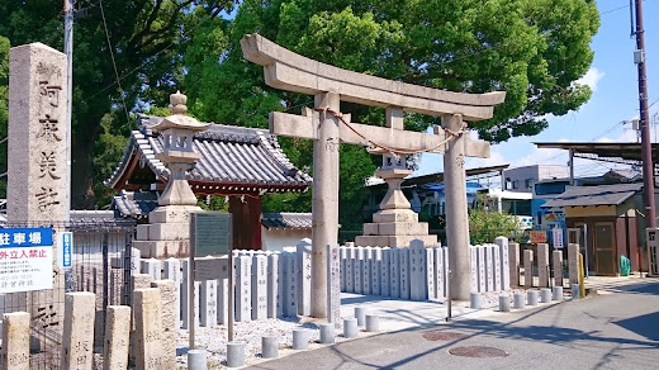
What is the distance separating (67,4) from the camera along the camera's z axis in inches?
636

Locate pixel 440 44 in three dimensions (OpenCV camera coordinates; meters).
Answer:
(4.05, -5.12, 21.46)

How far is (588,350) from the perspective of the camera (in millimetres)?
8259

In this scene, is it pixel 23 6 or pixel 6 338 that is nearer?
pixel 6 338

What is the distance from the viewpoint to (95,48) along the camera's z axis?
2731 cm

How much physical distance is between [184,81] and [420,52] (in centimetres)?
1013

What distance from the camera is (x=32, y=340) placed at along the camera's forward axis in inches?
287

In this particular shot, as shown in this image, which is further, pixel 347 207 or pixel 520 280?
pixel 347 207

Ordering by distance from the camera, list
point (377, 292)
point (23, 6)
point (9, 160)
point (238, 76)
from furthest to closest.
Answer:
point (23, 6) → point (238, 76) → point (377, 292) → point (9, 160)

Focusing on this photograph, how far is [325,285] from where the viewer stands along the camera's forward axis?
10691 millimetres

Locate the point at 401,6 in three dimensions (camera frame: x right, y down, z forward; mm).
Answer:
(2590, -6444, 21238)

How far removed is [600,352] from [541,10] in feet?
68.0

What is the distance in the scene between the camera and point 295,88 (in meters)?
10.7

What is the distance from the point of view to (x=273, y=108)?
21.5 meters

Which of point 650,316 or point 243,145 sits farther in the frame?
point 243,145

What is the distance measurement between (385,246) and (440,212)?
1574cm

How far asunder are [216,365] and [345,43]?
1493 cm

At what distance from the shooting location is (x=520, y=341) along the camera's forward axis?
29.1 feet

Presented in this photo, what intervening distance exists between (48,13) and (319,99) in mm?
20763

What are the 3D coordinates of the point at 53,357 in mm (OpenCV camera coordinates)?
(-3159, 1983, 6663)

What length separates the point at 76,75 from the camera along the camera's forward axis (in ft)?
85.5

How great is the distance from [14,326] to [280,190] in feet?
37.2

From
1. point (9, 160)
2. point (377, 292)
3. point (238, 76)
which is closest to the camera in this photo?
point (9, 160)
